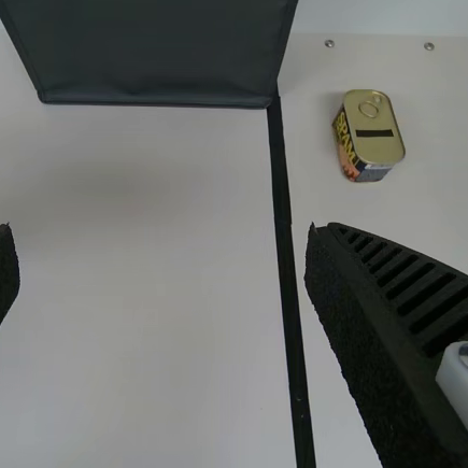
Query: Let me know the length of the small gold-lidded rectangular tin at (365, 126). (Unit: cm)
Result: 10.7
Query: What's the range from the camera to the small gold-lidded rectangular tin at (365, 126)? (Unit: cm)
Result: 46.9
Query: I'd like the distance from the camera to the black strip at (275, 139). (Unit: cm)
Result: 51.3
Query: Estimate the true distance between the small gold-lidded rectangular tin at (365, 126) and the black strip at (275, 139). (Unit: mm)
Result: 102
